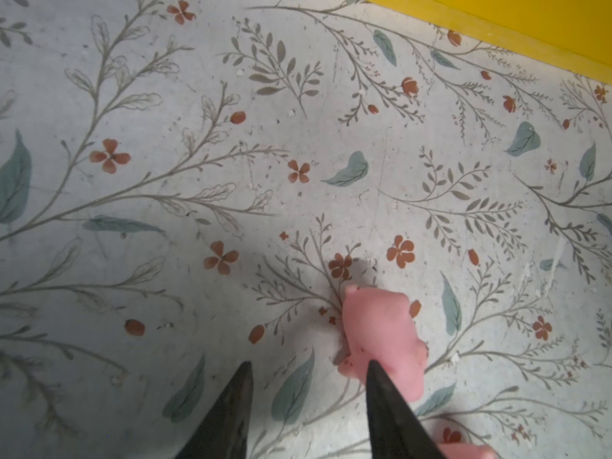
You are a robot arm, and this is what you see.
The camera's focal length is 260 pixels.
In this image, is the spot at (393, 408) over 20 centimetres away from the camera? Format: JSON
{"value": false}
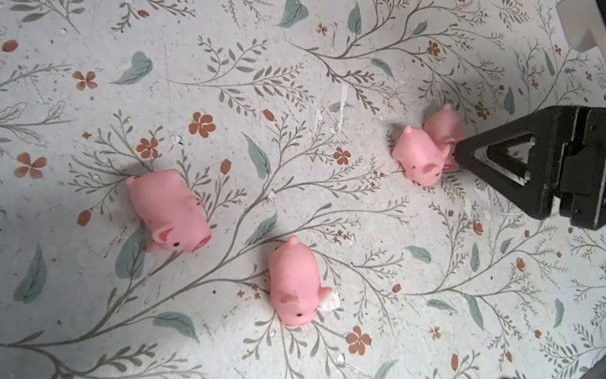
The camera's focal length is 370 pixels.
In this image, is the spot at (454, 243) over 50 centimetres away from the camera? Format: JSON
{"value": false}
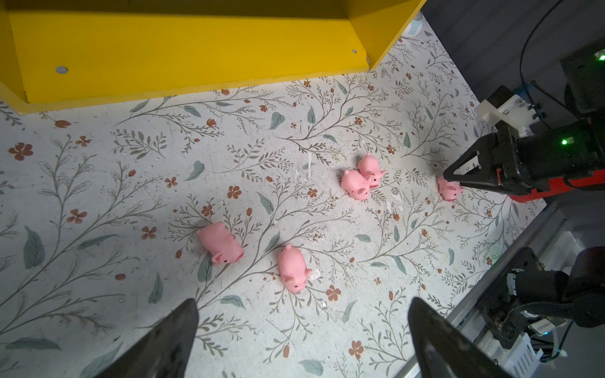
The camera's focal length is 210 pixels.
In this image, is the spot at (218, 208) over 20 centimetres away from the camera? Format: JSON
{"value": true}
